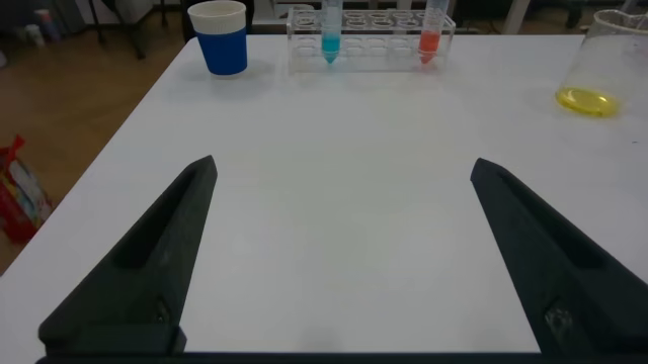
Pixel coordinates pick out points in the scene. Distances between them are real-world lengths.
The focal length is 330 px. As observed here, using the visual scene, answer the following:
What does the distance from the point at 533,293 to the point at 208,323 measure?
0.669 ft

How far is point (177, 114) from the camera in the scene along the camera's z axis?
1.371 feet

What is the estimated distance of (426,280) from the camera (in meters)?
0.25

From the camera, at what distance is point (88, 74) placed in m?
2.11

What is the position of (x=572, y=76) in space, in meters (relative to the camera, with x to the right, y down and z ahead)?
(0.323, -0.133, 0.412)

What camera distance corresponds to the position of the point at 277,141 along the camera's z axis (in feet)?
1.24

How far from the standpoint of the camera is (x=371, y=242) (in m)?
0.28

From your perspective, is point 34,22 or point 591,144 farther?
point 34,22

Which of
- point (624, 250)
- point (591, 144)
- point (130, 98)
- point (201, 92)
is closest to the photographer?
point (624, 250)

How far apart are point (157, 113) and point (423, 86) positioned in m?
0.37

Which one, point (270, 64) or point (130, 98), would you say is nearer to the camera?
point (270, 64)

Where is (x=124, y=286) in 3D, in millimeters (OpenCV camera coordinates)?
(-45, 25, 76)

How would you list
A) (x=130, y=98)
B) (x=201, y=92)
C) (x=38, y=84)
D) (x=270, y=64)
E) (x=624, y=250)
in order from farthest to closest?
(x=38, y=84)
(x=130, y=98)
(x=270, y=64)
(x=201, y=92)
(x=624, y=250)

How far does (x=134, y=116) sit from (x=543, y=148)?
0.49 metres

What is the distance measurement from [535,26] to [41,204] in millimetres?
3549

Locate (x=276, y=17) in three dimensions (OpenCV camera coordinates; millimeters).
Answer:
(-257, -1008, 2006)

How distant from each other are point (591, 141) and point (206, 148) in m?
0.45

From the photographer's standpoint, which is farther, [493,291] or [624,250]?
[624,250]

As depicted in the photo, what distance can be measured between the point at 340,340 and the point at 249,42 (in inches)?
20.93

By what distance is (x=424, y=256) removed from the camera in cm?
26.5

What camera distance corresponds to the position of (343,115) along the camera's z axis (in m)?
0.41

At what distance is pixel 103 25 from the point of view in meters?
2.77

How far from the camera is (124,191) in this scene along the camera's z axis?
0.32 m
